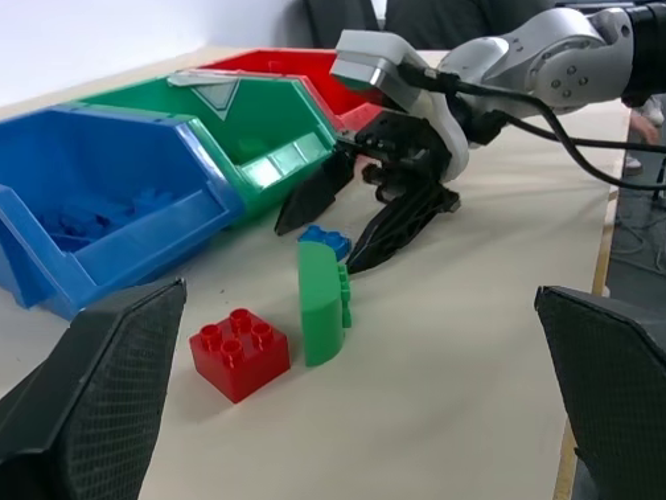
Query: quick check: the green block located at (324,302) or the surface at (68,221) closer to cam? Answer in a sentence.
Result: It looks like the green block located at (324,302) is nearer.
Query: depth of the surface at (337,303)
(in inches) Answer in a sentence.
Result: That's 9 in.
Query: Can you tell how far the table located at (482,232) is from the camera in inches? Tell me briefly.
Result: 13 in.
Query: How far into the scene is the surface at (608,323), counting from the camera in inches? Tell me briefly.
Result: About 3 in from the camera.
